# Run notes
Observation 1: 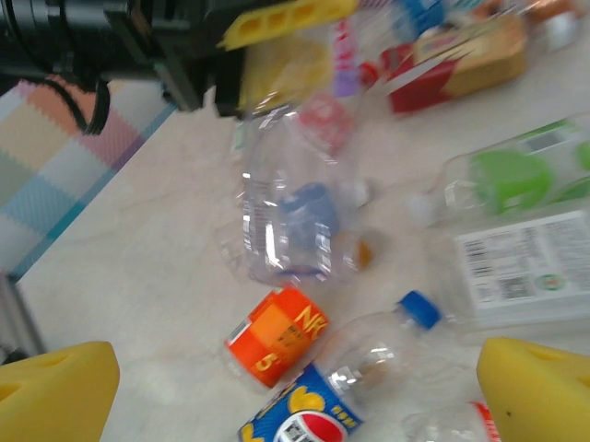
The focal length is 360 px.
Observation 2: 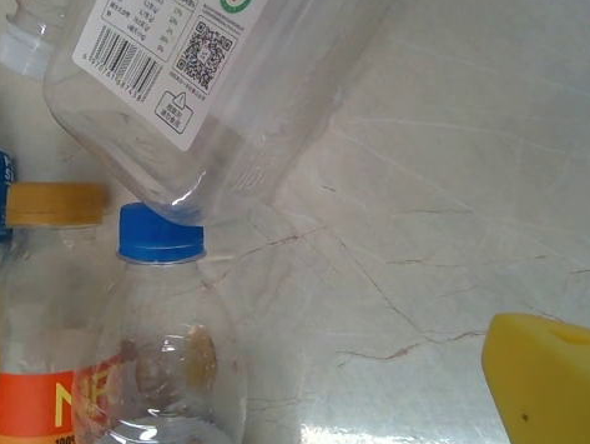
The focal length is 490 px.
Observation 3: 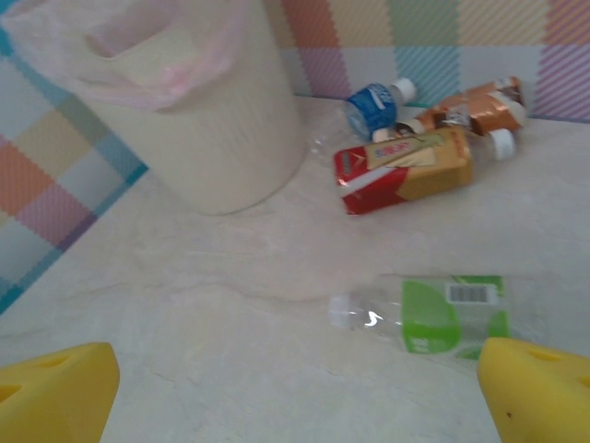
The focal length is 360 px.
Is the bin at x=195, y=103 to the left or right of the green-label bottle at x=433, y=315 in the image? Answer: left
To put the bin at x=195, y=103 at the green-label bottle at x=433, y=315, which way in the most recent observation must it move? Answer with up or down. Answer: down
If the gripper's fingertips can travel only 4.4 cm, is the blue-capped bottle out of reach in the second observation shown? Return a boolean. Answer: True
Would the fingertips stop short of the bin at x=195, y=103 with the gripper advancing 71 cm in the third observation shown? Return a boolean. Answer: False
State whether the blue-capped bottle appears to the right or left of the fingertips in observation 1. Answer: right
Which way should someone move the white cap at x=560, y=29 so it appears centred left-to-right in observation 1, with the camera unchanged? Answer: left
